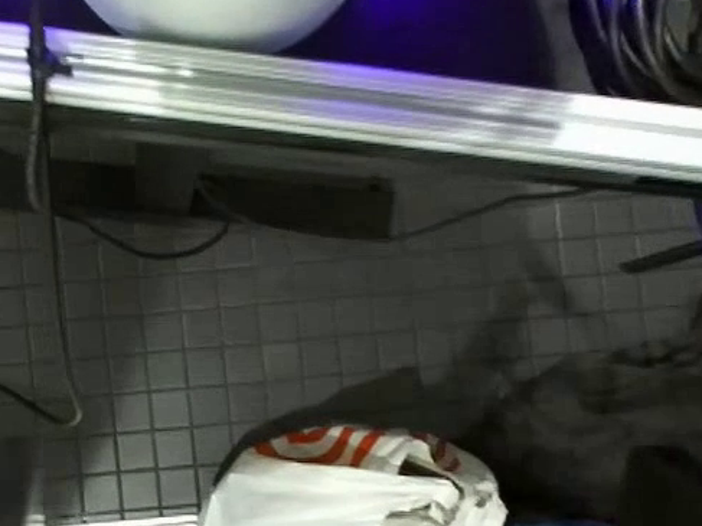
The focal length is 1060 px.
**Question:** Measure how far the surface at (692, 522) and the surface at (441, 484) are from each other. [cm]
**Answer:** About 101.2 cm.

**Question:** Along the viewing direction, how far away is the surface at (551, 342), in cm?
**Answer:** About 157.5 cm.

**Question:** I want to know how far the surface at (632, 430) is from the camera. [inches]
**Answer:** About 58.0 in.

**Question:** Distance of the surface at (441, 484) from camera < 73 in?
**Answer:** Yes.

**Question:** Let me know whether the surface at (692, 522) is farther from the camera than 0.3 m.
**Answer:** No.

